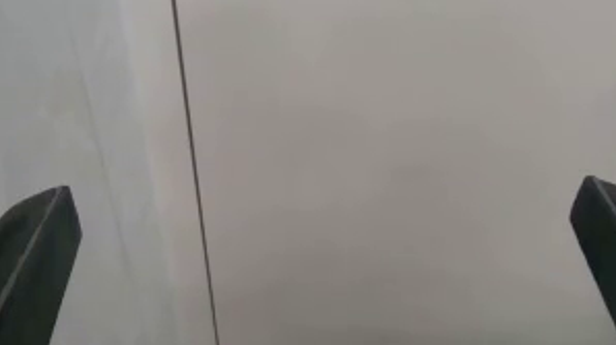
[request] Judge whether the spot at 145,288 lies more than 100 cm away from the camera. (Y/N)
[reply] N
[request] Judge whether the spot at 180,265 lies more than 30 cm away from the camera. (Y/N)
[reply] Y
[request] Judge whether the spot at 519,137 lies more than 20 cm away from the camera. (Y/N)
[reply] Y
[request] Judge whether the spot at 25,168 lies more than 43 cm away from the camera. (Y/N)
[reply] N
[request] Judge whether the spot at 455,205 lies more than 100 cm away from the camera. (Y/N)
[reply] N
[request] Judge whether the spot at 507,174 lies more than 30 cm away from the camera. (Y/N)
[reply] Y
